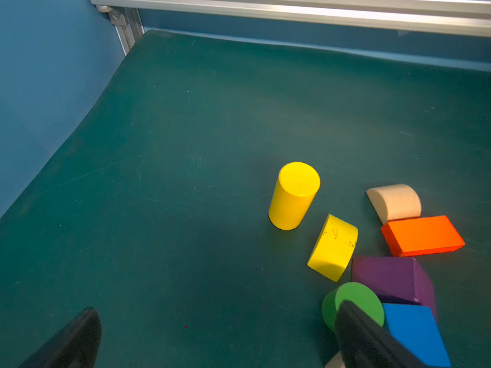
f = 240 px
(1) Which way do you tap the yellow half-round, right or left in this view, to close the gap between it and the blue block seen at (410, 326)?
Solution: right
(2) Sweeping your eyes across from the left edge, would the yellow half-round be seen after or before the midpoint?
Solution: after
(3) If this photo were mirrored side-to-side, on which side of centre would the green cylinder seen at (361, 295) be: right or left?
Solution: left
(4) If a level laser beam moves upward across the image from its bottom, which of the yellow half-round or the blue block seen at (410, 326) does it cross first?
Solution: the blue block
